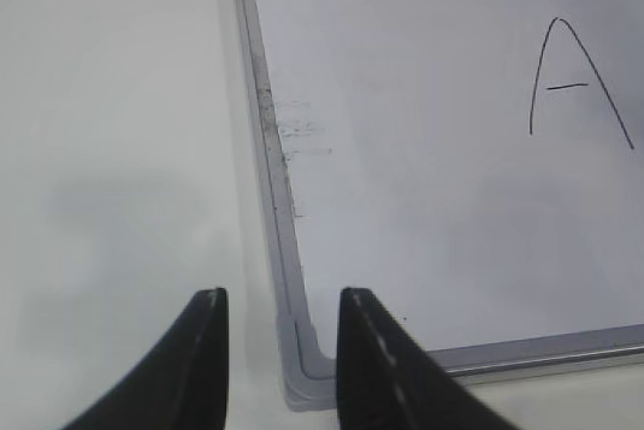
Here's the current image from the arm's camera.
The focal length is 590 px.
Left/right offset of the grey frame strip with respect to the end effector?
I need to move sideways to line up with the grey frame strip, and the move is 0.180m right.
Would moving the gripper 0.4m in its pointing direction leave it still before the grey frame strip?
no
